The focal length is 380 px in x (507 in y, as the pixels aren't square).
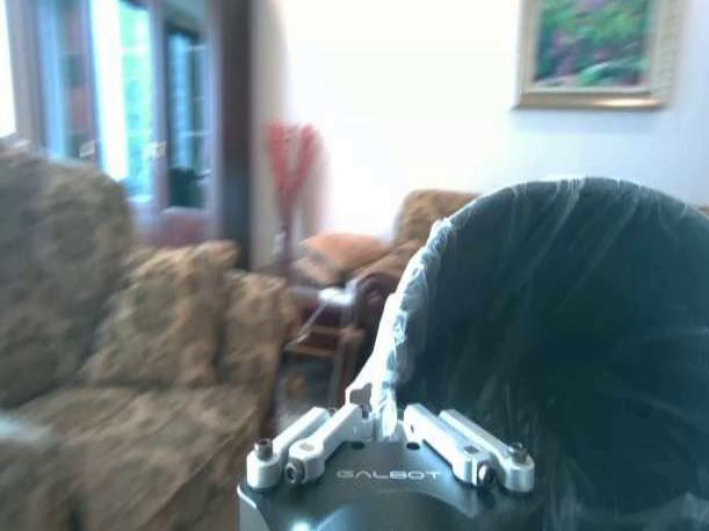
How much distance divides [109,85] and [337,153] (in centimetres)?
160.1

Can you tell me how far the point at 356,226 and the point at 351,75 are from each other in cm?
77.1

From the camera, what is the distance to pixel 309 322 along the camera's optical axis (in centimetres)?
187.0

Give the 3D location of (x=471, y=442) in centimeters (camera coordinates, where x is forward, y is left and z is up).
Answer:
(14.1, -4.4, -5.0)

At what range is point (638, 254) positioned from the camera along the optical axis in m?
0.195

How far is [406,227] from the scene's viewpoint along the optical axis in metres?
2.274

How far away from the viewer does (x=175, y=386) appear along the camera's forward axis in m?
1.129

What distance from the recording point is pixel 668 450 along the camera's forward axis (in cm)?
20.1

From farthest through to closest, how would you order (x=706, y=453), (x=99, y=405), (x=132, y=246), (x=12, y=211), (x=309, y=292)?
(x=309, y=292) > (x=132, y=246) > (x=12, y=211) > (x=99, y=405) > (x=706, y=453)

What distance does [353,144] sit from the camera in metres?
2.626

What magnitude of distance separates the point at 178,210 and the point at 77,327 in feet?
4.538

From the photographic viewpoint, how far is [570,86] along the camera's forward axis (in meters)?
2.265

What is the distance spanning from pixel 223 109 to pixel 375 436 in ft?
8.395

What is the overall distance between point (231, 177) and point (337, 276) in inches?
39.43

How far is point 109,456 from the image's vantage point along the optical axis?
0.823 metres

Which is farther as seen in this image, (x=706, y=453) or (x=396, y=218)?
(x=396, y=218)

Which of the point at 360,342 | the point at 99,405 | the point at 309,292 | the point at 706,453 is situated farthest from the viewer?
the point at 309,292

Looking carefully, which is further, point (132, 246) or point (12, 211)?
point (132, 246)

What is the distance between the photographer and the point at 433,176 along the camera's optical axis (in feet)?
8.228

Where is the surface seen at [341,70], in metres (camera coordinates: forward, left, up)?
(2.606, 0.087, 1.006)

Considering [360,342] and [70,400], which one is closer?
[70,400]

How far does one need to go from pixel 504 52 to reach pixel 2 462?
8.551ft

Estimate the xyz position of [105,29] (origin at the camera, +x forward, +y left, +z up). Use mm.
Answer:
(2584, 1692, 1201)
